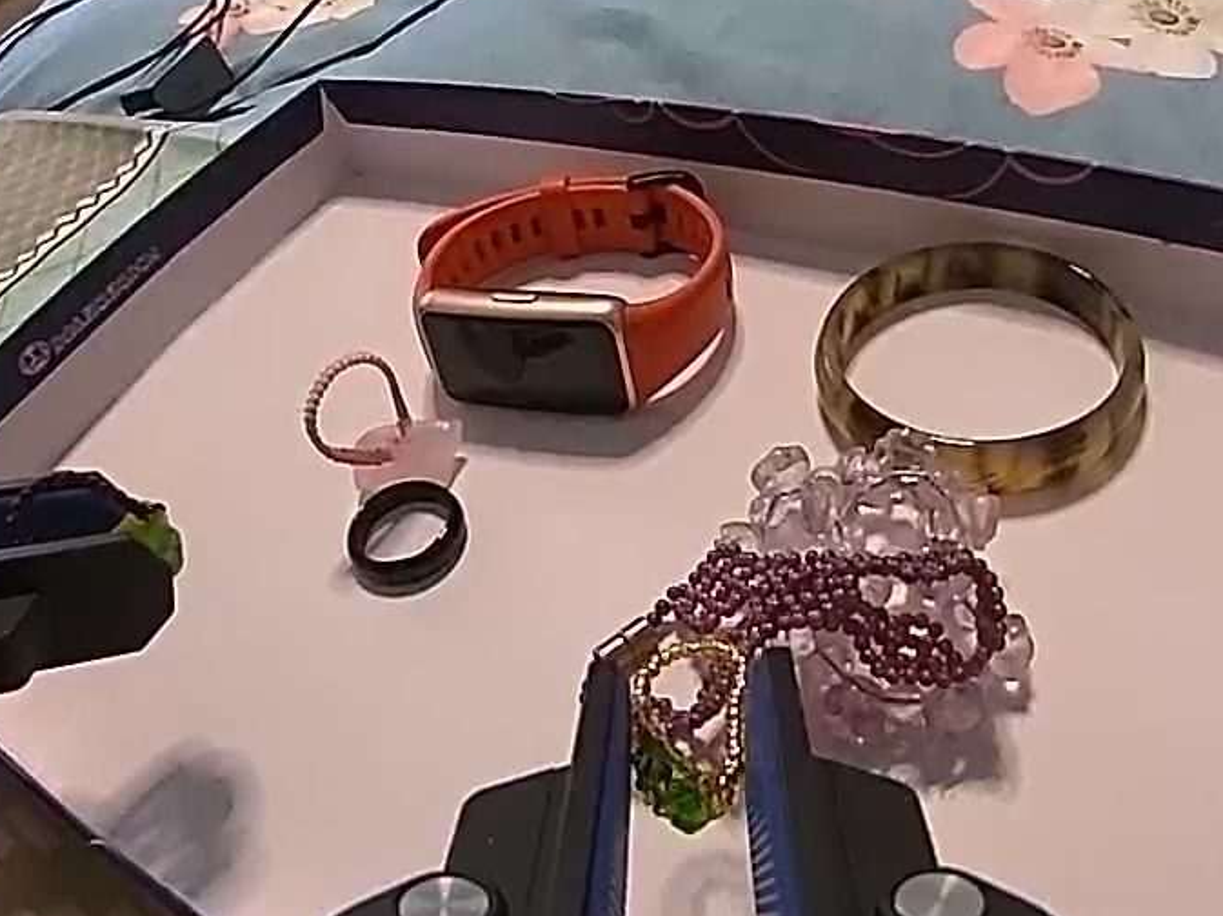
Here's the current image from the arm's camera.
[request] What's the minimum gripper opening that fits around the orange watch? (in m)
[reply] 0.061
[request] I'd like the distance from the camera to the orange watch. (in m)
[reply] 0.210
